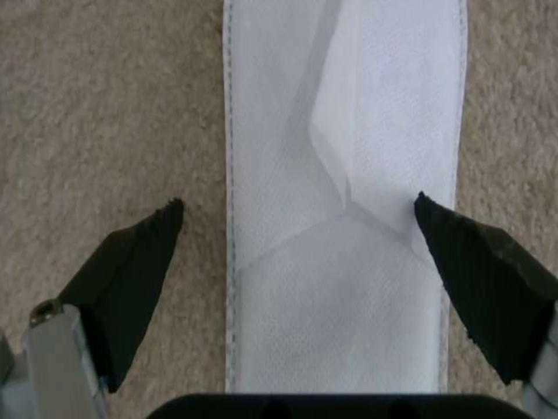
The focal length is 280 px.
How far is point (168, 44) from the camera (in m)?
0.125
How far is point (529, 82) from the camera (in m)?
0.133
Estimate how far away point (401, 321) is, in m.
0.125
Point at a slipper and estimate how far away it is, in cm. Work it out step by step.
Pixel: (343, 203)
Edges: (227, 196), (454, 196)
Span in the image = 454 - 227 = 227 px
True span ~ 10.4 cm
Depth = focal length * true span / span in the image = 280 * 10.4 / 227 = 12.8 cm
